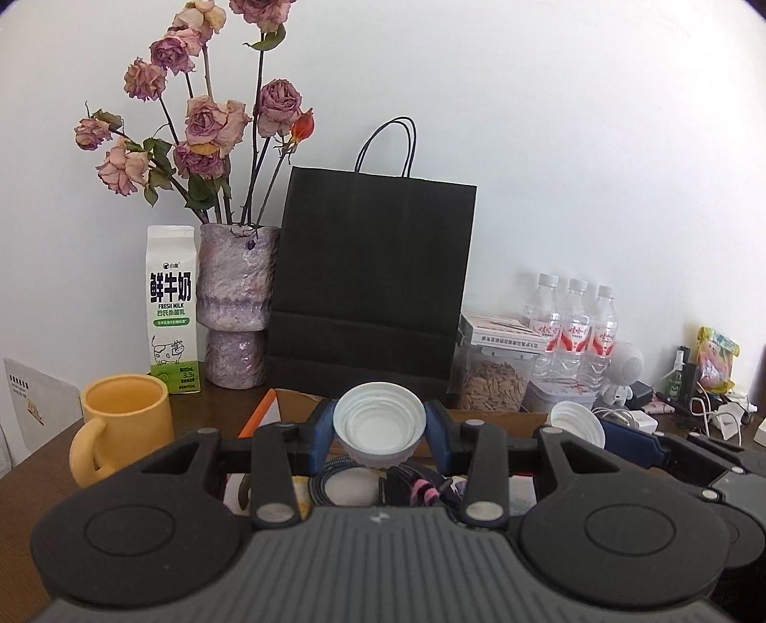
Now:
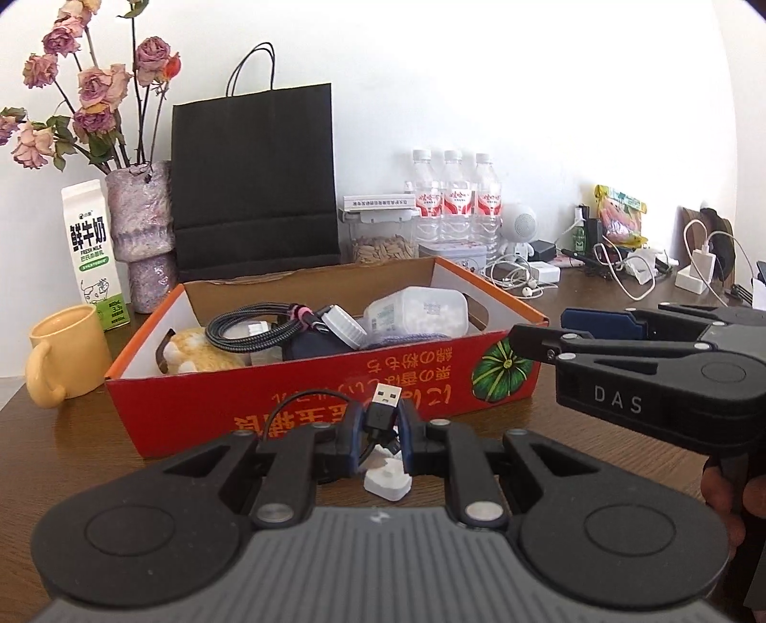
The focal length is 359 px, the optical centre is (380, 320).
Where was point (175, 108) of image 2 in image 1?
[295, 170]
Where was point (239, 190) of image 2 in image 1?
[353, 285]
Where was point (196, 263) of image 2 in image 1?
[288, 353]
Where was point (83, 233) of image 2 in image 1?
[164, 284]
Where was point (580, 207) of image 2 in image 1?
[681, 349]
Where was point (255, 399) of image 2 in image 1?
hidden
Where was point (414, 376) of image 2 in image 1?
hidden
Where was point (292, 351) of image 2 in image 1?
hidden
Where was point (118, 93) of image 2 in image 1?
[231, 137]
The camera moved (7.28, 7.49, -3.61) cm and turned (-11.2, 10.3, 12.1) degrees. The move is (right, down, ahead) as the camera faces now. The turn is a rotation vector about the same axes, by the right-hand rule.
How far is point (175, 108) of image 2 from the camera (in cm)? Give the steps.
Match in image 1: (295, 170)
Lens distortion: too large to triangulate
Depth ≈ 40.3 cm
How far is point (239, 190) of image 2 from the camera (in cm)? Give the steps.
Match in image 1: (353, 285)
Lens distortion: too large to triangulate
Depth ≈ 47.0 cm
